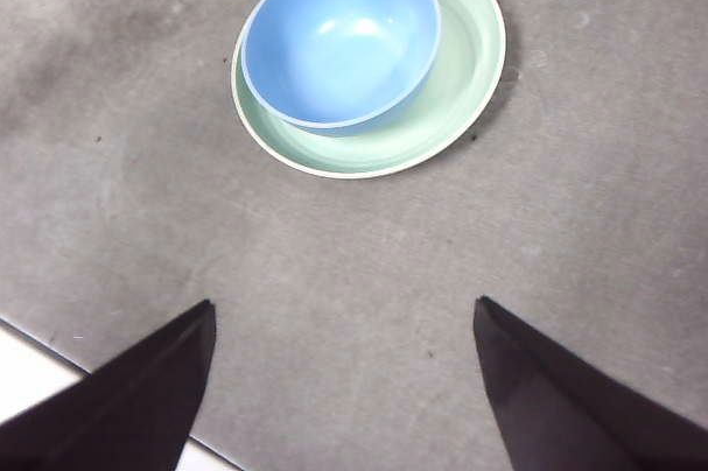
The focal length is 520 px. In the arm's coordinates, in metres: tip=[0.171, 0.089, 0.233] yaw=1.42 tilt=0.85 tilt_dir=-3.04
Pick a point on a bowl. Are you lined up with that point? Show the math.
Bowl: at (342, 40)
Where the gripper would land if it went straight down: (438, 391)
Offset right in the picture ≈ -0.058 m
Offset up in the picture ≈ 0.259 m
Picture right, in the arm's axes = (cos(yaw), sin(yaw)) = (cos(1.42), sin(1.42)) = (0.150, 0.989)
Picture up, in the arm's axes = (-sin(yaw), cos(yaw)) = (-0.989, 0.150)
Move = offset right · picture right + offset up · picture up = -0.058 · (0.150, 0.989) + 0.259 · (-0.989, 0.150) = (-0.265, -0.019) m
Goal = tip + move = (0.171, 0.089) + (-0.265, -0.019) = (-0.094, 0.070) m
Length of the move = √((-0.265)² + (-0.019)²) = 0.266 m
Lined up (within 0.02 m)? 0.266 ≥ 0.02, so no
